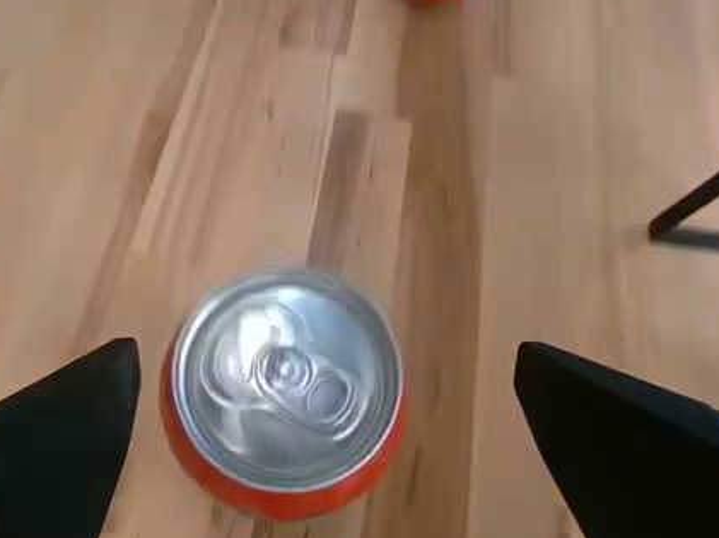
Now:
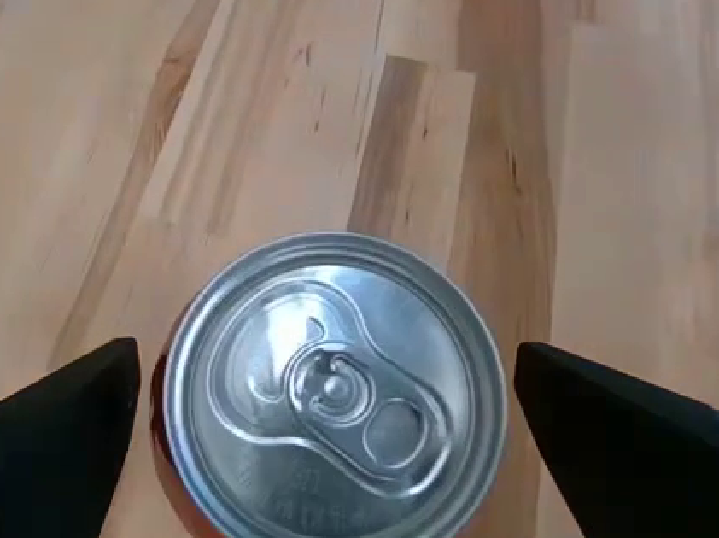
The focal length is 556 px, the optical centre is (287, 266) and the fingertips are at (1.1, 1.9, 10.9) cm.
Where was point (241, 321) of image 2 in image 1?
[223, 328]
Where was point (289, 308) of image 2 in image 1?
[257, 319]
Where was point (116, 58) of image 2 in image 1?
[105, 119]
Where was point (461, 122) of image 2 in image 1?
[401, 163]
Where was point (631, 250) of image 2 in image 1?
[542, 264]
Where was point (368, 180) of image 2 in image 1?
[324, 214]
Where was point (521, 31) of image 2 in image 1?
[449, 84]
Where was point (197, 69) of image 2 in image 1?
[175, 126]
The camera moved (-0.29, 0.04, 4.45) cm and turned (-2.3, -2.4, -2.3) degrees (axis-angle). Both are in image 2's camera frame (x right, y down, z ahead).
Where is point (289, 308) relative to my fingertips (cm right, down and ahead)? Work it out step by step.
Match in image 1: (257, 319)
Lens distortion: small
Corrected for the turn = (257, 319) rotated by (2.3, 2.4, 2.3) degrees = (279, 296)
Shift in y = 296 - 308 = -12 px
Pixels from centre = 296 - 266 = 30 px
Depth = (focal length * move down - pixels from centre * move ahead) / shift = (556 * 0.04 - 30 * 4.45) / (-12) = (22.24 - 133.5) / (-12) = -111.26 / (-12) = 9.3 cm
Right of the camera = (x - centre x) * depth / focal length = (289 - 287) * 9.3 / 556 = 0.0 cm
Down from the camera = (y - centre y) * depth / focal length = (308 - 266) * 9.3 / 556 = 0.7 cm
Offset = (right, down, depth) - fingertips = (0.0, 0.7, 9.3) - (1.1, 1.9, 10.9) = (-1.1, -1.2, -1.6) cm
Between the fingers? maybe
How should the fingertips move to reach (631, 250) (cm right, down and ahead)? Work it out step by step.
Match in image 1: (542, 264)
Lens distortion: small
Corrected for the turn = (542, 264) rotated by (2.3, 2.4, 2.3) degrees = (571, 252)
Shift in x = 571 - 631 = -60 px
Pixels from centre = 571 - 287 = 284 px
Depth = (focal length * move right - pixels from centre * move ahead) / shift = (556 * (-0.29) - 284 * 4.45) / (-60) = (-161.24 - 1263.8) / (-60) = -1425.04 / (-60) = 23.8 cm
Right of the camera = (x - centre x) * depth / focal length = (631 - 287) * 23.8 / 556 = 14.7 cm
Down from the camera = (y - centre y) * depth / focal length = (250 - 266) * 23.8 / 556 = -0.7 cm
Offset = (right, down, depth) - fingertips = (14.7, -0.7, 23.8) - (1.1, 1.9, 10.9) = (13.6, -2.6, 12.9) cm
Between the fingers? no
